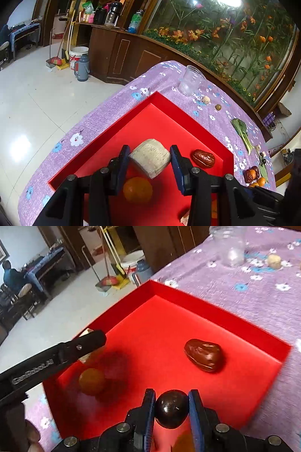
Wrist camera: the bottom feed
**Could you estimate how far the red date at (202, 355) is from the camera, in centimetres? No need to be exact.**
17 centimetres

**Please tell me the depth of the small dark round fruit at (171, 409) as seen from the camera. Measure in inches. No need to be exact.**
4 inches

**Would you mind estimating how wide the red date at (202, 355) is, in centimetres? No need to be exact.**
3 centimetres

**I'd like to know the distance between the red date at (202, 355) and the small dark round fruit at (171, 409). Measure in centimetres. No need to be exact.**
8 centimetres

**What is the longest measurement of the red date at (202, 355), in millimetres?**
47 millimetres

